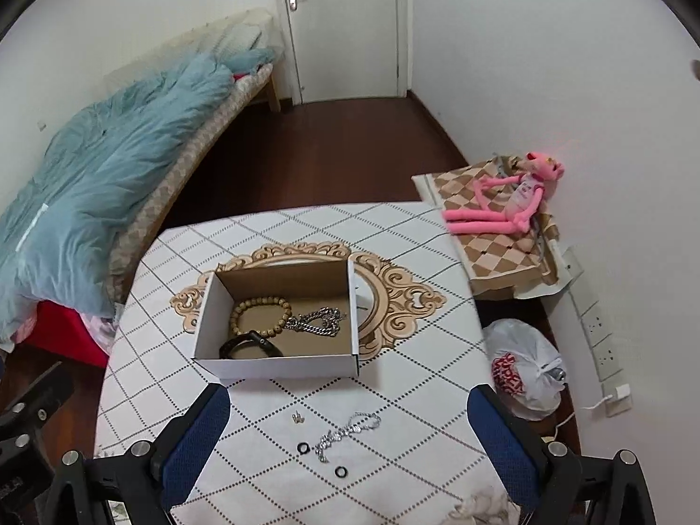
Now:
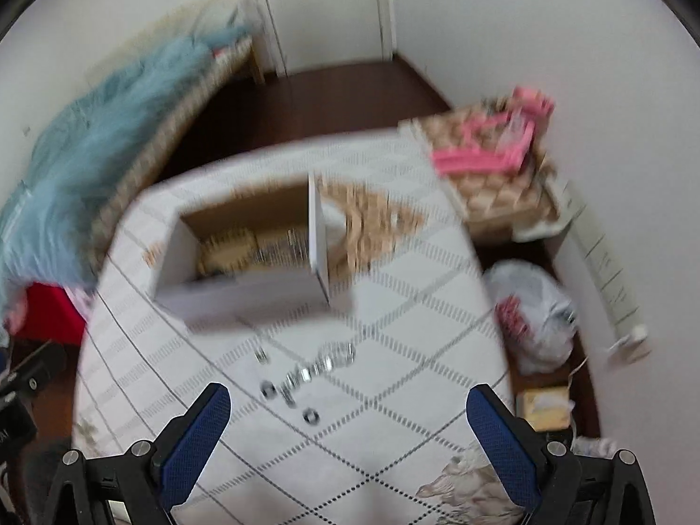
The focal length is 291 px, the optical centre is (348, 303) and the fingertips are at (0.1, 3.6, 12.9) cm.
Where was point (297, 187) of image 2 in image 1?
[333, 263]
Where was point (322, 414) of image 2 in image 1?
[350, 470]
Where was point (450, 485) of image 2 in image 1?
out of view
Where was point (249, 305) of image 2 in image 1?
[286, 375]
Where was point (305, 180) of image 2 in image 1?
[342, 260]
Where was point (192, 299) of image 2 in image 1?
[231, 364]
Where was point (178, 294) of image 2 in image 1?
[217, 358]
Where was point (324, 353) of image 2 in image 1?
[354, 421]
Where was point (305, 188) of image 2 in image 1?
[343, 269]
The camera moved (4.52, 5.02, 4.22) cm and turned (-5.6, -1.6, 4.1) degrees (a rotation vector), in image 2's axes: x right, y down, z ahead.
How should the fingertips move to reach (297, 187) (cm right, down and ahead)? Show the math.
Match in image 1: (333, 263)
Lens distortion: too large to triangulate
Depth by eye ≈ 29.3 cm
Right of the camera ≈ -5.4 cm
Down from the camera ≈ -12.5 cm
Offset = (right, down, depth) - fingertips = (-5.4, -12.5, 29.3) - (0.1, 3.6, 12.9) = (-5.5, -16.1, 16.4) cm
Between the fingers? no
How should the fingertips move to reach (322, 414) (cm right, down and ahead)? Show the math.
Match in image 1: (350, 470)
Lens distortion: too large to triangulate
Depth by eye ≈ 24.5 cm
Right of the camera ≈ -2.3 cm
Down from the camera ≈ 9.9 cm
Offset = (right, down, depth) - fingertips = (-2.3, 9.9, 24.5) - (0.1, 3.6, 12.9) = (-2.4, 6.3, 11.6) cm
Between the fingers? no
